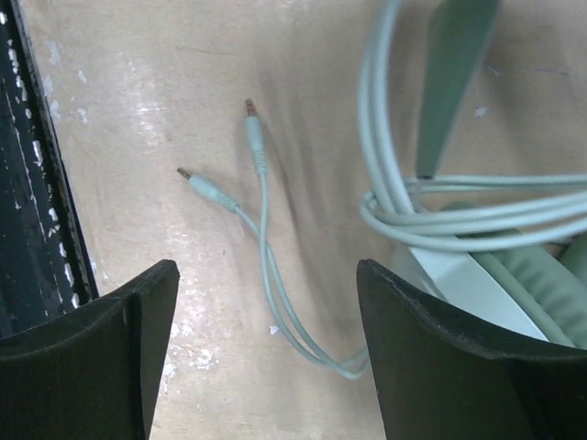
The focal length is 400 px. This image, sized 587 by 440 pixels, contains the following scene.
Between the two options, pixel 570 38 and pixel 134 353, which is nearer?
pixel 134 353

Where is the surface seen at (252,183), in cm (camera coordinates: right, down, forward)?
(-2.3, -2.0, 22.1)

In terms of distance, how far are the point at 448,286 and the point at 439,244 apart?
0.014m

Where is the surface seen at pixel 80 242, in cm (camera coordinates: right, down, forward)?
(-12.3, 1.3, 22.3)

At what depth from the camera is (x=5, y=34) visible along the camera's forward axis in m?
0.208

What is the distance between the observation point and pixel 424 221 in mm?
139

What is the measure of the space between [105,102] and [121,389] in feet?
0.575

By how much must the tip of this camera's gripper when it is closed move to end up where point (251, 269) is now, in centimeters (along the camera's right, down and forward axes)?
(-1.4, 1.0, 7.7)

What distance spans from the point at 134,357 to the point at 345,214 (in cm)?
14.7

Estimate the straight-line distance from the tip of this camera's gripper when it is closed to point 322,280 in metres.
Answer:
0.084

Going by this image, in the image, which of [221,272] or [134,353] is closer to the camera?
[134,353]

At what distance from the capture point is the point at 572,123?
0.219 meters

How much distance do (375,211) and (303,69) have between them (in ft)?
0.338

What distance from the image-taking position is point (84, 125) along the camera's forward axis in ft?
0.709

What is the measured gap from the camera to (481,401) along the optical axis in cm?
6.3

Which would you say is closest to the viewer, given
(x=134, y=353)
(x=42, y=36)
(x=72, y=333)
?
(x=72, y=333)

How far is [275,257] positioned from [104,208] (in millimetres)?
102

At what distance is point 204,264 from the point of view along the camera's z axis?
225 millimetres

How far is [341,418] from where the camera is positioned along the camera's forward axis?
0.774 feet

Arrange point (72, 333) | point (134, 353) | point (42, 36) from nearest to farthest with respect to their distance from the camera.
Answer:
point (72, 333) < point (134, 353) < point (42, 36)

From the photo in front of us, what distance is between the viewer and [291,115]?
0.712 feet

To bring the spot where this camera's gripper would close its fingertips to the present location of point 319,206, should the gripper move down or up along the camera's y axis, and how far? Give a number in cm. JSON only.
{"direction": "up", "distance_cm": 2.5}

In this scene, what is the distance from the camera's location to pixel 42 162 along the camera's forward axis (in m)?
0.216

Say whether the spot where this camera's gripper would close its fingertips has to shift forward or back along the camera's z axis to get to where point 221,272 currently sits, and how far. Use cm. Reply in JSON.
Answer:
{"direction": "forward", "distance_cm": 7.7}

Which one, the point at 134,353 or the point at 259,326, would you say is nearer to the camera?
the point at 134,353

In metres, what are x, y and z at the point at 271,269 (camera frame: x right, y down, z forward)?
(-0.013, 0.028, 0.226)

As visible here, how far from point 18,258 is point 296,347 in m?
0.169
